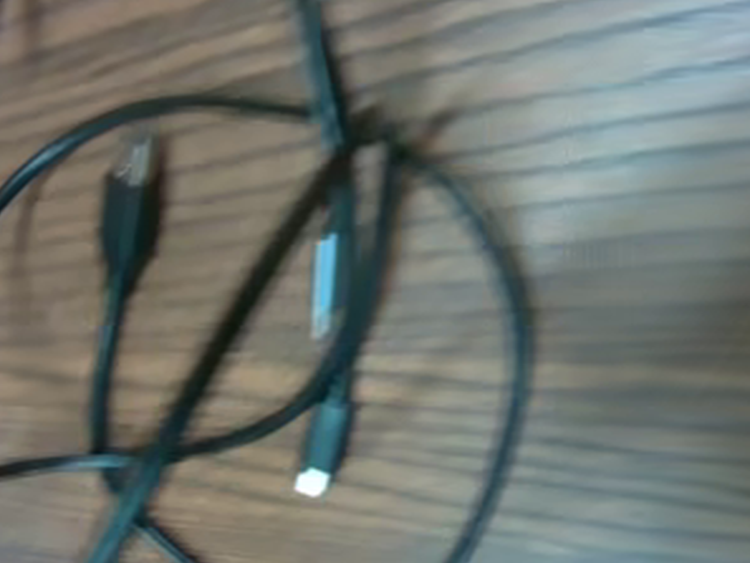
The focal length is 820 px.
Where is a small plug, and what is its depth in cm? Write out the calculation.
Pixel: (132, 190)
Opposite edges: (125, 294), (137, 133)
Apparent size = √((137 − 125)² + (294 − 133)²) = 161 px
True size ≈ 4.8 cm
Depth = focal length × true size ÷ apparent size = 820 × 4.8 ÷ 161 = 24.4 cm
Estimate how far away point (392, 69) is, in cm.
21.0
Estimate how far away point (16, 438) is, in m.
0.280
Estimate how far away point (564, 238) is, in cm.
20.8
